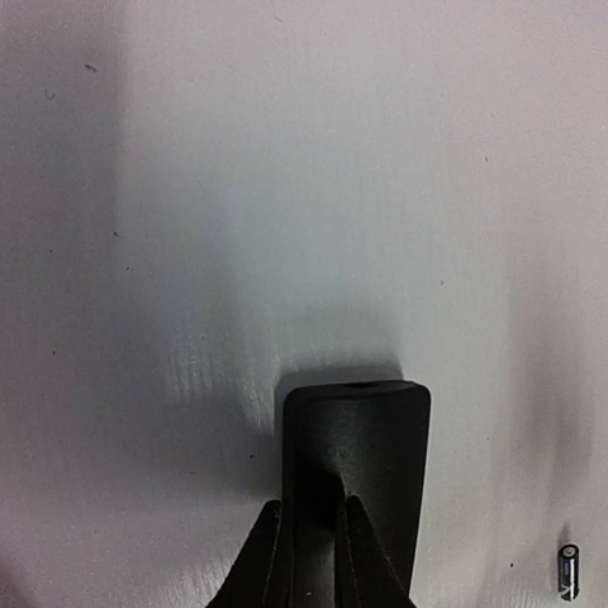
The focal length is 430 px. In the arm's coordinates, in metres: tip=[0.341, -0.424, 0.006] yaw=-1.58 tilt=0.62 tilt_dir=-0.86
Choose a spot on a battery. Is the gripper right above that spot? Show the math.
Battery: pixel (569, 554)
Where the gripper would land: (310, 519)
Error right in the picture ≈ 0.150 m
Error up in the picture ≈ -0.083 m
Picture right, in the arm's axes = (cos(yaw), sin(yaw)) = (cos(-1.58), sin(-1.58)) = (-0.009, -1.000)
Picture up, in the arm's axes = (-sin(yaw), cos(yaw)) = (1.000, -0.009)
Move = error right · picture right + error up · picture up = 0.150 · (-0.009, -1.000) + (-0.083) · (1.000, -0.009) = (-0.084, -0.149) m
New position = tip + move = (0.341, -0.424) + (-0.084, -0.149) = (0.257, -0.573) m
Distance to move = √((-0.084)² + (-0.149)²) = 0.171 m
Lined up (within 0.02 m)? 0.171 ≥ 0.02, so no
